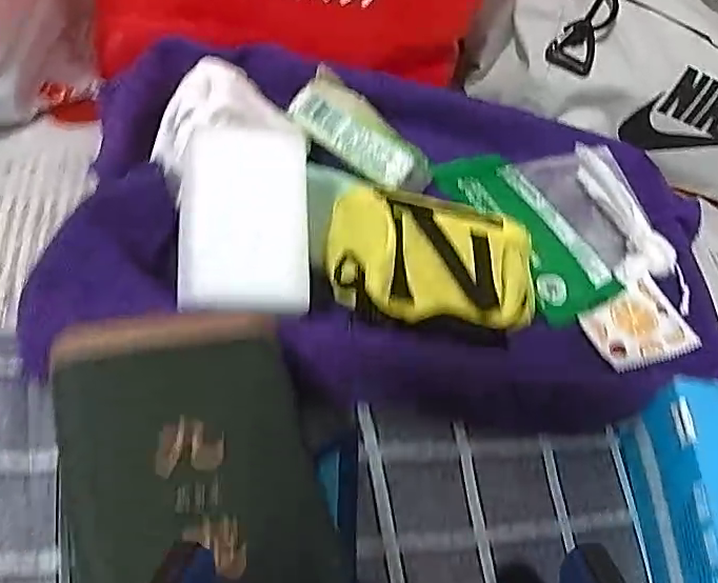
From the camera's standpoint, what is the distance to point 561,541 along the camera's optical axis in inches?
10.21

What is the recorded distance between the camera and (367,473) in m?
0.255

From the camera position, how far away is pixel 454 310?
293mm

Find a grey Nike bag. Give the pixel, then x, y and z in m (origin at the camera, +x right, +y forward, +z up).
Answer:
[675, 79], at (0.215, 0.396, 0.155)

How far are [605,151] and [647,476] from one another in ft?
0.746

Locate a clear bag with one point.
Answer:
[597, 193]

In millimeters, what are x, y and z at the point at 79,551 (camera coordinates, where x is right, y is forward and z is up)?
(-79, 158, -70)

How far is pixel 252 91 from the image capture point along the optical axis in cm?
30.3

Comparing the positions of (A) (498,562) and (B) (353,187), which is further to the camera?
(B) (353,187)

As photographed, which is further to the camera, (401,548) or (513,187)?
(513,187)

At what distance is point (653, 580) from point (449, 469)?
4.45 inches

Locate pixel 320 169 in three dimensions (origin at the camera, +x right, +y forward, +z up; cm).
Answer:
(-1.9, 31.3, 6.0)

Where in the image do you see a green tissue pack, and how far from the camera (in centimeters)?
(355, 138), 32.0 centimeters

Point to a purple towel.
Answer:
(483, 384)

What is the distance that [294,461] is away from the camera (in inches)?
7.42

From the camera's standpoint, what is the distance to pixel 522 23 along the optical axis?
1.292ft

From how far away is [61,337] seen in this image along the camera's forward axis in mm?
195

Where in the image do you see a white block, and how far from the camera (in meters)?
[241,224], 0.255 meters

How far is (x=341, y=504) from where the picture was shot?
24.4cm

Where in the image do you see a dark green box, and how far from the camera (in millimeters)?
[200, 488], 174 millimeters

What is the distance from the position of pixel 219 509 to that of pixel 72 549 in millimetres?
46

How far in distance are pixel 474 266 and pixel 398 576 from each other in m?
0.154

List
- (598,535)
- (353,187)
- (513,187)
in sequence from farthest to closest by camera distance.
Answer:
1. (513,187)
2. (353,187)
3. (598,535)
